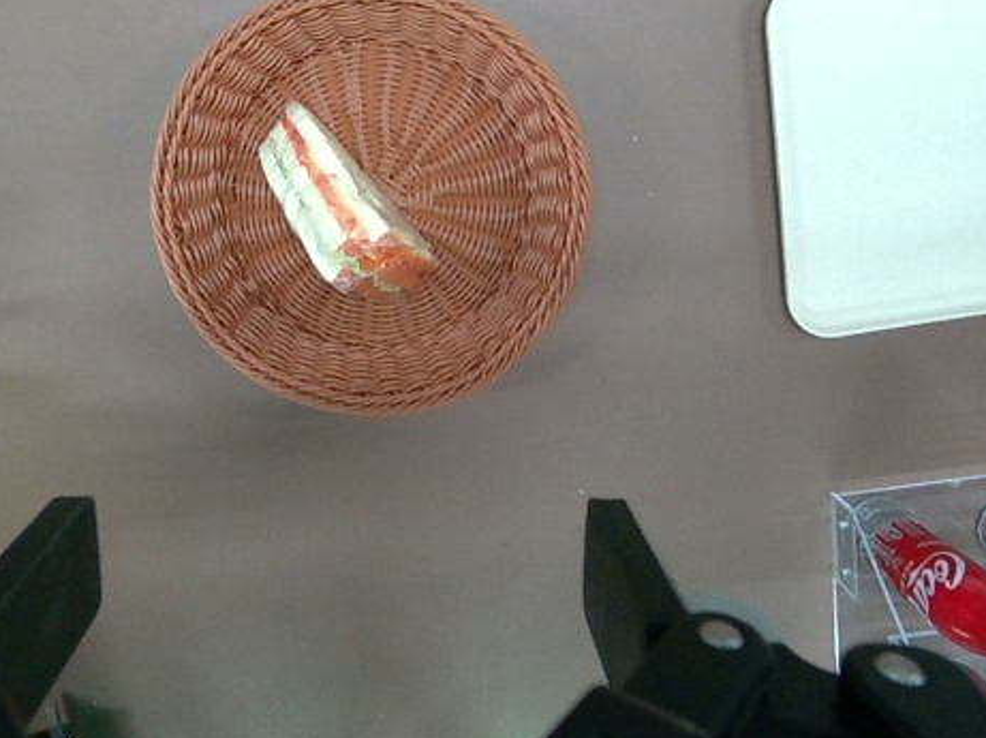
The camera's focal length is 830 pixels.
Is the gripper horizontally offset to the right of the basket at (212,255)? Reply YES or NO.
YES.
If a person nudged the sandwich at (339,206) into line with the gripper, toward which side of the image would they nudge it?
Right.
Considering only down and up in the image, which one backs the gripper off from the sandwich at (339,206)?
Down.
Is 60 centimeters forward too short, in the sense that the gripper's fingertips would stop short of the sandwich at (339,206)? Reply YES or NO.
NO.
